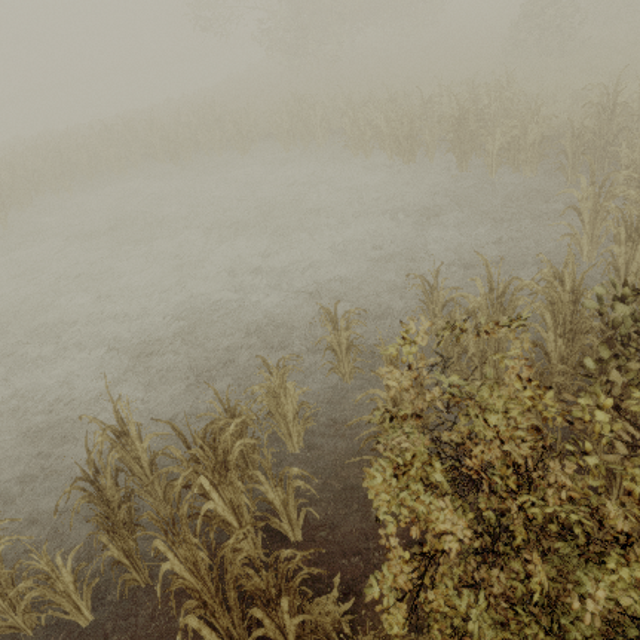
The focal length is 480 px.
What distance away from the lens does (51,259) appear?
1330 cm

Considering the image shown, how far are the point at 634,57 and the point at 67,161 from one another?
2285 cm

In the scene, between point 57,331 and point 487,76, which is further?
point 487,76

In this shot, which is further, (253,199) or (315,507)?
(253,199)

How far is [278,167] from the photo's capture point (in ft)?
53.1

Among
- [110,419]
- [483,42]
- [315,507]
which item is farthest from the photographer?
[483,42]

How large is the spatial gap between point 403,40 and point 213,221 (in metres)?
25.6

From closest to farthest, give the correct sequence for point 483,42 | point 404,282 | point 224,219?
point 404,282, point 224,219, point 483,42

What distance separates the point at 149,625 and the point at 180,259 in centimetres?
840

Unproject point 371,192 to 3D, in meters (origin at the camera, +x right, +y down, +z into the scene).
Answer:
(1.43, -3.59, 13.02)

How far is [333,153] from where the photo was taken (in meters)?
16.2

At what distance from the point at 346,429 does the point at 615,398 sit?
3155 millimetres

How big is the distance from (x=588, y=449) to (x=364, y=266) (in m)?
7.81

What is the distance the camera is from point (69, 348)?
9.49 meters

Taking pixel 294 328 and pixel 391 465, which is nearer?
pixel 391 465

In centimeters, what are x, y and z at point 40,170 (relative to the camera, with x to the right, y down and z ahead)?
(-1186, -637, 1876)

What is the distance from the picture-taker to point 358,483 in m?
6.05

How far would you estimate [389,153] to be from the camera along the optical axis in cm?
1439

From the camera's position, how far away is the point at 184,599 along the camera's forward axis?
5.29 metres

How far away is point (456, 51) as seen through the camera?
2498cm

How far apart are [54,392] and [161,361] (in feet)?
6.48

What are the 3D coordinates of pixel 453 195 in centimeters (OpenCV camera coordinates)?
(334, -318, 1195)
